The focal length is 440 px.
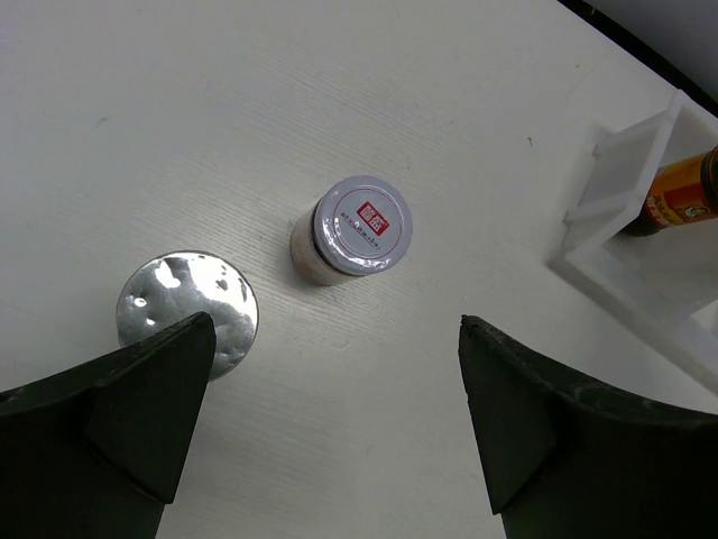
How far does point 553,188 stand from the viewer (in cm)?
43.6

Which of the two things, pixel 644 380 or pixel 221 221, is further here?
pixel 644 380

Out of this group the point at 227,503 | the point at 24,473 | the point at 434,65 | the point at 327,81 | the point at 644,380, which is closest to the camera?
the point at 24,473

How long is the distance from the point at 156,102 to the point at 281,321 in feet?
0.62

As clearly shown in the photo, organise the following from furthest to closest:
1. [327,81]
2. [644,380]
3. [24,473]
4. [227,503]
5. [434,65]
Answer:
[644,380] → [434,65] → [327,81] → [227,503] → [24,473]

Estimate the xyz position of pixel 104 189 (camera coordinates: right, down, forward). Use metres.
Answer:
(-0.173, -0.060, 0.309)

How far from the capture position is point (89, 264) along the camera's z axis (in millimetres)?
301

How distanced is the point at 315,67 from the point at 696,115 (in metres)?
0.36

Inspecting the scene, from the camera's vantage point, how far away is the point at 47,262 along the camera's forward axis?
29.3cm

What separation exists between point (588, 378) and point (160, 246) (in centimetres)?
29.5

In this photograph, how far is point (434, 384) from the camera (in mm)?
372

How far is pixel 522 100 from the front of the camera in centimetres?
43.5

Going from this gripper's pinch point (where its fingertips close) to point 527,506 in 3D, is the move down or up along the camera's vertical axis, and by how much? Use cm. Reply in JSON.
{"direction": "down", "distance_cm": 3.1}

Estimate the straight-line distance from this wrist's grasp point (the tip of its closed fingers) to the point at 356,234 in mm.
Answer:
121

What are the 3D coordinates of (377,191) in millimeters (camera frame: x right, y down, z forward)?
(17, -51, 271)

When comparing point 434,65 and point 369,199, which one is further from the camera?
point 434,65

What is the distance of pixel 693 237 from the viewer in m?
0.42

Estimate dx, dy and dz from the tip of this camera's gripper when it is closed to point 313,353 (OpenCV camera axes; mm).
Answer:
(-23, 45, 193)

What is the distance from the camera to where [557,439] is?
0.252 feet

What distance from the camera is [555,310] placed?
422 mm

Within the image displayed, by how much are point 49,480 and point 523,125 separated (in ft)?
1.51

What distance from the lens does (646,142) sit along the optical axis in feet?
1.27

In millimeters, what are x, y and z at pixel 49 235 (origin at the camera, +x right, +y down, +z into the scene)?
(-203, -26, 295)

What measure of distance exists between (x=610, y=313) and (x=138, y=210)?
0.45m

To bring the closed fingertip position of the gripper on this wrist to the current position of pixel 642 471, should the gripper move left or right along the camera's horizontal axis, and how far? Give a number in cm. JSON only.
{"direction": "right", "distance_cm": 4.2}

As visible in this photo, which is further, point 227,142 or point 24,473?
point 227,142

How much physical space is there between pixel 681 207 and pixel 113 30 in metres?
0.49
